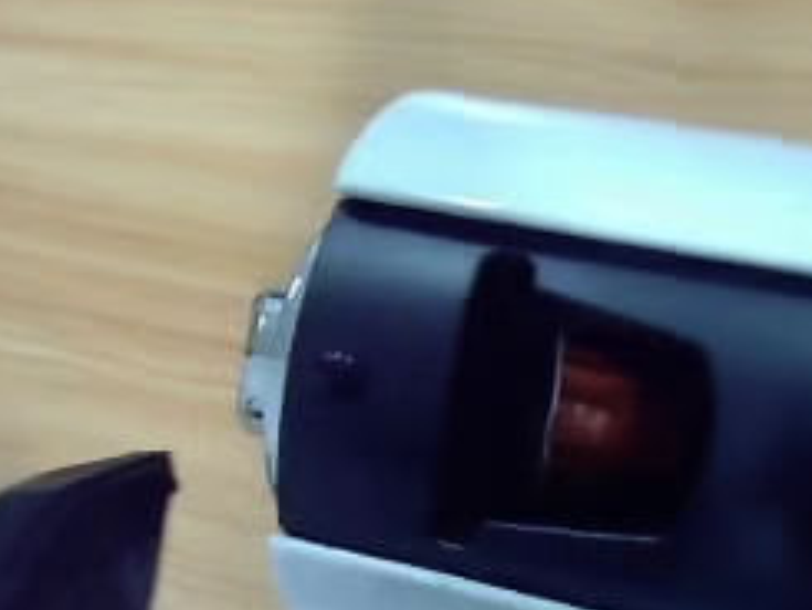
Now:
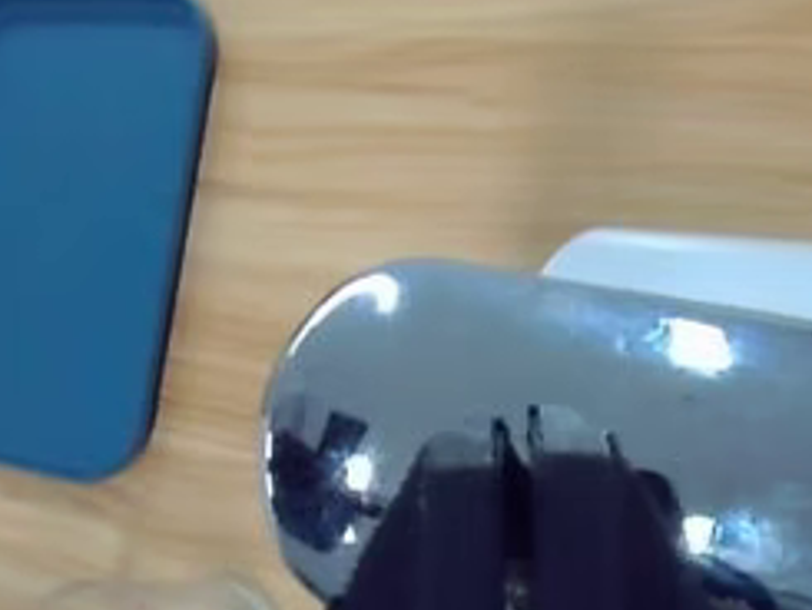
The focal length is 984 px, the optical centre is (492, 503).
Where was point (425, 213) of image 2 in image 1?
[221, 74]
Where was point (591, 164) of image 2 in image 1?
[406, 29]
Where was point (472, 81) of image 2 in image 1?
out of view
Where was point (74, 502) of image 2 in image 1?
out of view
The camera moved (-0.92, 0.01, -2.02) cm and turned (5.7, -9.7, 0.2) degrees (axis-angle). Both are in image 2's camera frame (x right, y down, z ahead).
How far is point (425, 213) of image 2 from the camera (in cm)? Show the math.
Same point in image 1: (221, 74)
Lens distortion: small
Corrected for the turn = (221, 74) rotated by (-5.7, 9.7, -0.2) degrees = (399, 198)
Parallax in x = 399 - 425 = -26 px
Pixels from centre = 399 - 492 = -93 px
Depth = (focal length × move right - pixels from centre × move ahead) / parallax = (984 × (-0.92) - (-93) × (-2.02)) / (-26) = (-905.28 - 187.86) / (-26) = -1093.14 / (-26) = 42.0 cm
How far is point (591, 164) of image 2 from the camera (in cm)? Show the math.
Same point in image 1: (406, 29)
Lens distortion: small
Corrected for the turn = (406, 29) rotated by (-5.7, 9.7, -0.2) degrees = (572, 145)
Parallax in x = 572 - 591 = -19 px
Pixels from centre = 572 - 492 = 80 px
Depth = (focal length × move right - pixels from centre × move ahead) / parallax = (984 × (-0.92) - 80 × (-2.02)) / (-19) = (-905.28 - (-161.6)) / (-19) = -743.68 / (-19) = 39.1 cm
